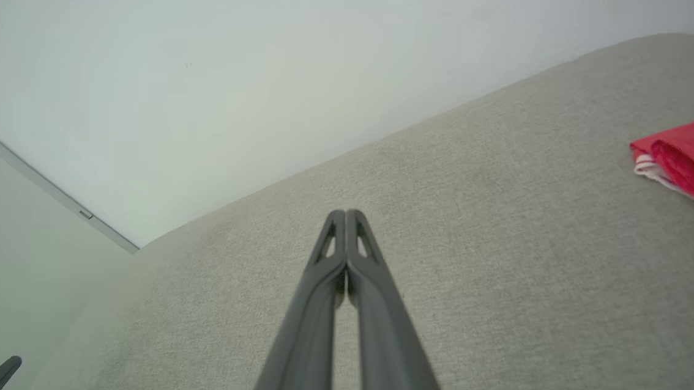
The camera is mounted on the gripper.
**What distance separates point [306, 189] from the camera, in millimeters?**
468 millimeters.

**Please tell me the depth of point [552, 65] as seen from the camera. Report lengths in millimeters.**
562 millimeters.

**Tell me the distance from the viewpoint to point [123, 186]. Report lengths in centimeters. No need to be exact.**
87 centimeters.

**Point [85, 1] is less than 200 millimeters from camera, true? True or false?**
False.

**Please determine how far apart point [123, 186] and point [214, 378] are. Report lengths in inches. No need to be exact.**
33 inches.

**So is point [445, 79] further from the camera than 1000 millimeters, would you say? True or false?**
False.

